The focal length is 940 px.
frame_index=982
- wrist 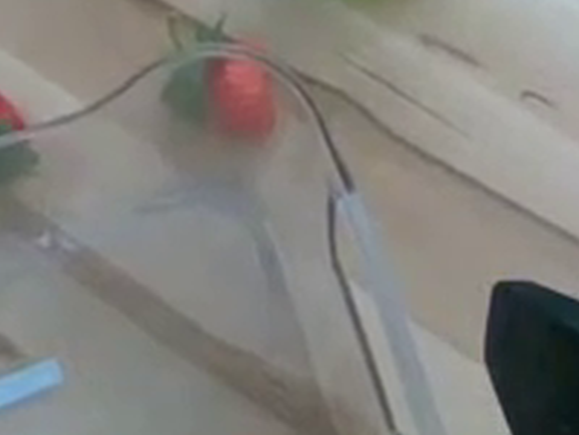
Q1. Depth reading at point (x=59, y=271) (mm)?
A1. ~340 mm.

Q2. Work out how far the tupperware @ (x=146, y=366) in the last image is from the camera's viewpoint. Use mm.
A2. ~335 mm.

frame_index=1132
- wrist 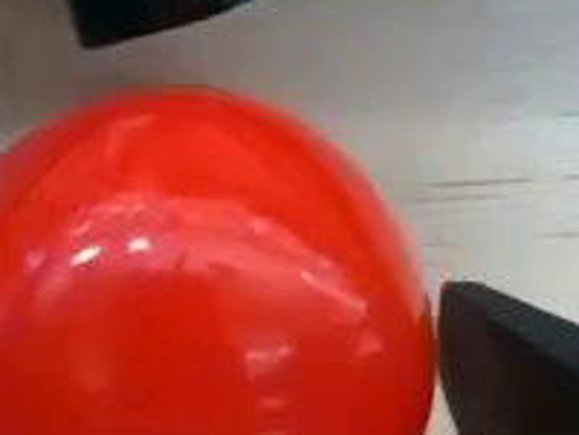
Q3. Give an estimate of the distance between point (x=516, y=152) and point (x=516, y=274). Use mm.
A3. ~17 mm.

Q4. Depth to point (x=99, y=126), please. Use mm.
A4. ~92 mm.

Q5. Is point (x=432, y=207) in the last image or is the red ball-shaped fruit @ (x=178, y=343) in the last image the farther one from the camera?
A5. Point (x=432, y=207) in the last image.

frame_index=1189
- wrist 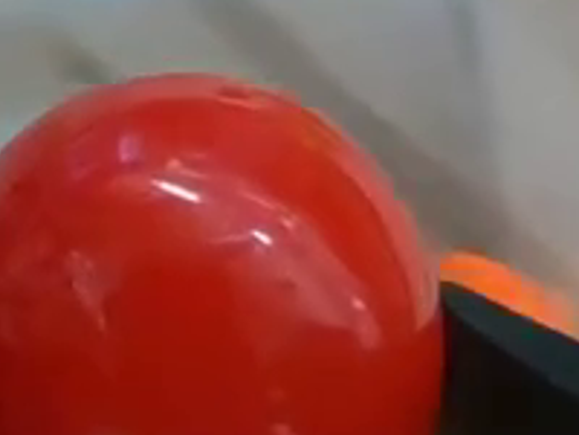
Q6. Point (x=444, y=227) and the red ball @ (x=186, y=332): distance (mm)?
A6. ~186 mm.

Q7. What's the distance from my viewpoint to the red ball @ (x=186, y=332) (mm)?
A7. ~79 mm.

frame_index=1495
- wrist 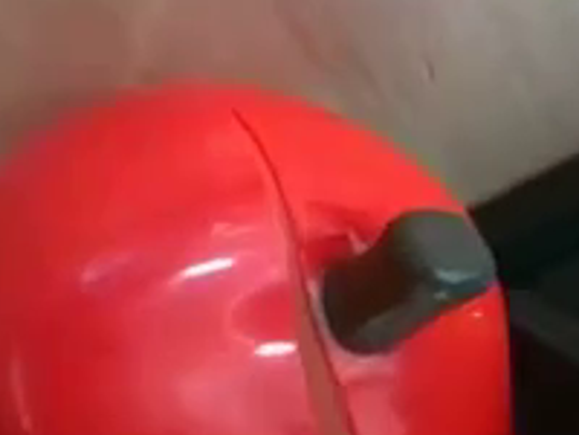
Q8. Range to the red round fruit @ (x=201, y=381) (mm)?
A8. ~78 mm.

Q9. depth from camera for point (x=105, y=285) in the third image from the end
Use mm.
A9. ~86 mm.

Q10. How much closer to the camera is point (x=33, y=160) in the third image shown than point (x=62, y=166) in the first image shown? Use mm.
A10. 264 mm.

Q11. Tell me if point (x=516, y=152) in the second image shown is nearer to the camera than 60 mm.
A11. No.

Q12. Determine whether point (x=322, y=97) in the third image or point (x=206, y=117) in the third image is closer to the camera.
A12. Point (x=206, y=117) in the third image.

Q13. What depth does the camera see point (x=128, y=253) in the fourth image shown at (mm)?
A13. ~77 mm.

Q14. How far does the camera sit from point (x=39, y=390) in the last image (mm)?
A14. ~77 mm.

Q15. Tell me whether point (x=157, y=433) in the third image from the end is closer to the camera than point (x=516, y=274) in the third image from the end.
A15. Yes.

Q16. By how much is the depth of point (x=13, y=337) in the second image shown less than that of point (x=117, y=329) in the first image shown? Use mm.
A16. 252 mm.

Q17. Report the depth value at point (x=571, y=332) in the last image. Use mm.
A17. ~99 mm.

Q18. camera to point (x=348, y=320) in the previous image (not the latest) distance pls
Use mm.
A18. ~83 mm.

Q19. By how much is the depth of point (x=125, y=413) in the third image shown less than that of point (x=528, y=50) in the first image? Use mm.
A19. 290 mm.

